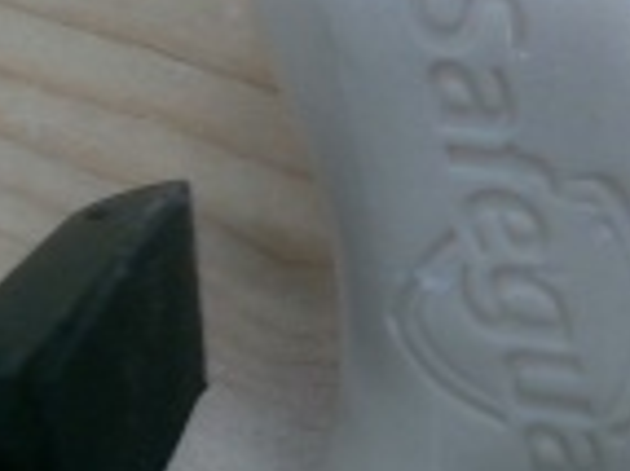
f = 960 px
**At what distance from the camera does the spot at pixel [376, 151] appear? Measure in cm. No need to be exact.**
8 cm

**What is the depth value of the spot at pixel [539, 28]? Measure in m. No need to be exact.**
0.07 m

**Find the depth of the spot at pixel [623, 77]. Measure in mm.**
74 mm

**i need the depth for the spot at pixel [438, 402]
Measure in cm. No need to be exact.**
8 cm

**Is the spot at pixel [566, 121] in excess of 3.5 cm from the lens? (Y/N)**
Y

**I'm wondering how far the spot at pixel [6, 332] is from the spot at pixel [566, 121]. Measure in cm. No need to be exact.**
4 cm

